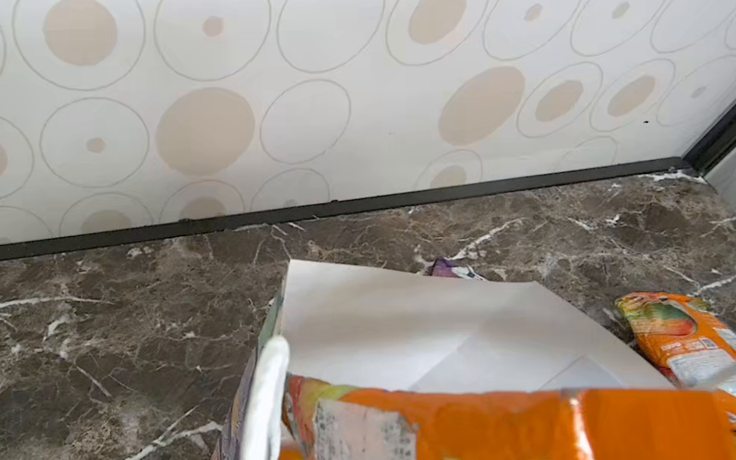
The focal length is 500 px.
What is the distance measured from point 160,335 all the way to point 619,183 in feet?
2.131

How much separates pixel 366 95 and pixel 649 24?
13.14 inches

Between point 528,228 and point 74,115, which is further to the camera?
point 528,228

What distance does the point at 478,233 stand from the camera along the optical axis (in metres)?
0.662

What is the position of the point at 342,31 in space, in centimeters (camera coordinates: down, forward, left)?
(-17.6, 48.6, 2.9)

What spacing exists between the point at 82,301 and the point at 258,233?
0.202 m

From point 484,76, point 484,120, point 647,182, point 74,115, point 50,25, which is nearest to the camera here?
point 50,25

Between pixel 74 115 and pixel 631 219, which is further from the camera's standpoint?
pixel 631 219

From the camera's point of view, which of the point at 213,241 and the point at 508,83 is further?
the point at 508,83

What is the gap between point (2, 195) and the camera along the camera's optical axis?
1.404 feet

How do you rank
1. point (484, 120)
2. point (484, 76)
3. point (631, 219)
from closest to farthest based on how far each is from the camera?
point (484, 76)
point (484, 120)
point (631, 219)

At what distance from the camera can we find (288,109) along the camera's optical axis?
20.58 inches

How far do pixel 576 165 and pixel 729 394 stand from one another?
35.8cm

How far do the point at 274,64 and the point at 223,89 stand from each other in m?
0.054

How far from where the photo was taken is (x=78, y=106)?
0.405m

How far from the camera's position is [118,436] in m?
0.382

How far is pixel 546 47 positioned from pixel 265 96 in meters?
0.320

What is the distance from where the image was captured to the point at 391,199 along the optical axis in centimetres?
65.8

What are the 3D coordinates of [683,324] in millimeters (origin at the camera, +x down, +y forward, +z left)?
(88, 604, -299)

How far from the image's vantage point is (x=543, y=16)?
23.05 inches

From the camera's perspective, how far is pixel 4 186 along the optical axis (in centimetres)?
42.2

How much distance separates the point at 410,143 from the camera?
0.648 meters

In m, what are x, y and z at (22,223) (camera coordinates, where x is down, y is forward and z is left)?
(-0.007, 0.461, 0.364)
